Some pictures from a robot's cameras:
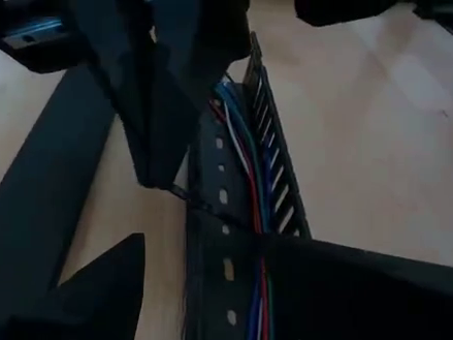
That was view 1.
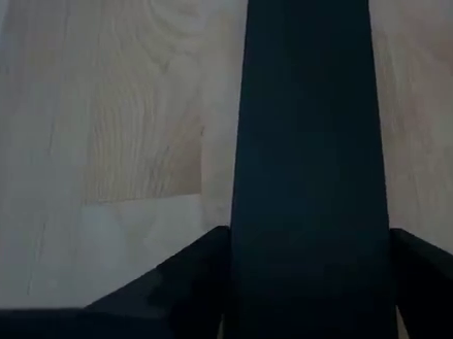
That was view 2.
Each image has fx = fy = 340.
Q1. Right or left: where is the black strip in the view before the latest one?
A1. left

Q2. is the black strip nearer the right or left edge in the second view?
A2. right

